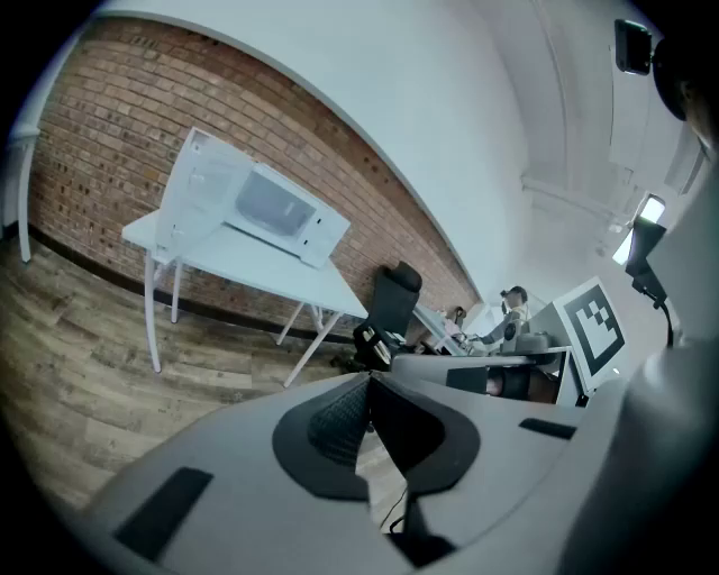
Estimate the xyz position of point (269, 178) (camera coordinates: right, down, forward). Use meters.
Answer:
(-0.327, -0.375, 0.487)

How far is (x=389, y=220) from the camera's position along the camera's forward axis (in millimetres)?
1159

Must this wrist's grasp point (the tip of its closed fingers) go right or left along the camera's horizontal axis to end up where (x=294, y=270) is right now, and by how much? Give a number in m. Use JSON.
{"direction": "left", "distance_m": 0.259}

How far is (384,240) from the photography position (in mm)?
1240

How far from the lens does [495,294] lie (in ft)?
8.68

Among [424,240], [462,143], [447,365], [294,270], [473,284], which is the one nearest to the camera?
[447,365]

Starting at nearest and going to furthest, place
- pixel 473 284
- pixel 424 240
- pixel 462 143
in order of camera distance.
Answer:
1. pixel 462 143
2. pixel 424 240
3. pixel 473 284

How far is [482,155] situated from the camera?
972 millimetres

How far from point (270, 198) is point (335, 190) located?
46.2 centimetres

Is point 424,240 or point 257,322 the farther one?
point 424,240

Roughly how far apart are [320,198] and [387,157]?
17.00 inches

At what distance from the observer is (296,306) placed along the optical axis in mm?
1192

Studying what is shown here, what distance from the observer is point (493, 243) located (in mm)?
1694

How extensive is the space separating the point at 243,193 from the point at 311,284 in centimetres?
41.7

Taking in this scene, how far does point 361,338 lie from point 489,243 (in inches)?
69.18

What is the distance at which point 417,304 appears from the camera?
181.2 cm

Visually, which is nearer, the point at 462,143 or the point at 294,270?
the point at 294,270

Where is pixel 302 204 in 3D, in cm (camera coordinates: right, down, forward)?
(-23.3, -31.2, 59.7)

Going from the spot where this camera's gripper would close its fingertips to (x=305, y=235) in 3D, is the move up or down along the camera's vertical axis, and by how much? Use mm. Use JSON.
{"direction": "up", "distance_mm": 262}

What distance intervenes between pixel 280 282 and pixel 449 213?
1.28 metres

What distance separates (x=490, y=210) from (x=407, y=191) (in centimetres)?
97.2

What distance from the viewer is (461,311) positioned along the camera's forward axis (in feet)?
8.19

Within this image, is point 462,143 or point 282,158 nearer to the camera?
point 282,158

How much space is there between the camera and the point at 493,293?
8.406 feet

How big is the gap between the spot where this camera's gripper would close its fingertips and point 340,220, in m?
0.64

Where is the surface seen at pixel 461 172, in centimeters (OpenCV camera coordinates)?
(70.8, -82.3, 99.4)

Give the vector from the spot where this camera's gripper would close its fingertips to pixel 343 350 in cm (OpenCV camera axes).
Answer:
(-19.7, 56.4, 142.9)
